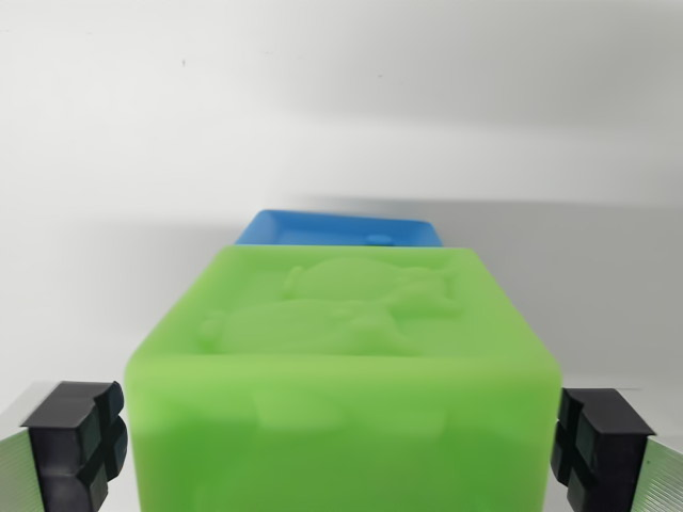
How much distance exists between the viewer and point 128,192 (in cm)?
16.5

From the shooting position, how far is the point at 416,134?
16.0cm

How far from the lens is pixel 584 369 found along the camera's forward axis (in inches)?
7.12

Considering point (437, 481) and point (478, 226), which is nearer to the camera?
point (437, 481)

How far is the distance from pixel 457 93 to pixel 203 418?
0.12 metres

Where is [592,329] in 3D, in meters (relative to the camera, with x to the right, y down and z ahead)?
(0.079, 0.023, 0.177)

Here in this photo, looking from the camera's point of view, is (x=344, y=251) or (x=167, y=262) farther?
(x=167, y=262)

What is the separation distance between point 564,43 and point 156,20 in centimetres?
11.4

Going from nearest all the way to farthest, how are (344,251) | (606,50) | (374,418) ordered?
1. (374,418)
2. (344,251)
3. (606,50)

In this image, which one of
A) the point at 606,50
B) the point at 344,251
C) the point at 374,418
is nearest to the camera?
the point at 374,418

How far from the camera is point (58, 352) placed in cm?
17.9

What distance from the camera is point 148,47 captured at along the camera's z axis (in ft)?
0.50

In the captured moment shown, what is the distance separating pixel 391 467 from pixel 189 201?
117 millimetres

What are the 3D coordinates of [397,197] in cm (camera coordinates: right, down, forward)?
(1.5, -1.8, 16.5)

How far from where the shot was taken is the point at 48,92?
15.7 centimetres

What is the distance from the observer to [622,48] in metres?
0.15

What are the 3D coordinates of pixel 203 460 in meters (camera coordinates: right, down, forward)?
(-0.019, 0.026, 0.071)

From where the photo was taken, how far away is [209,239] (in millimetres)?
169

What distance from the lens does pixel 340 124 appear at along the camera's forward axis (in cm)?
15.9

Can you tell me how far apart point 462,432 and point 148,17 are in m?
0.14

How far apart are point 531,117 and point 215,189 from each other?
96mm

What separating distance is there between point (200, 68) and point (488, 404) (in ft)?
0.42
